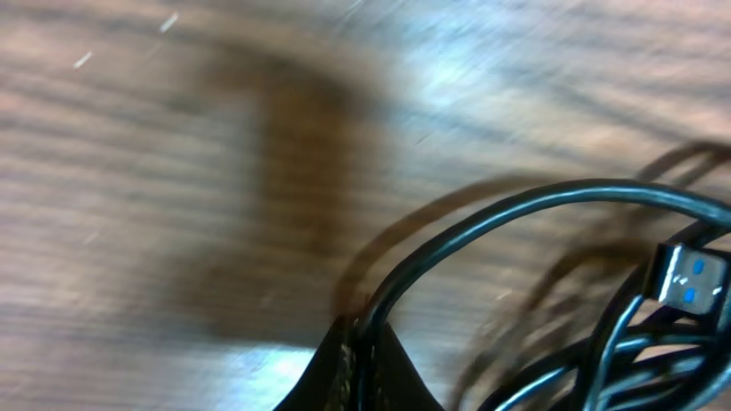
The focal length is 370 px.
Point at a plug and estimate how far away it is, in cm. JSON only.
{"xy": [687, 280], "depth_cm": 8.2}
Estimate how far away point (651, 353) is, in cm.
10.3
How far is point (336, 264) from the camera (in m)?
0.092
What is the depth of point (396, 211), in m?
0.090
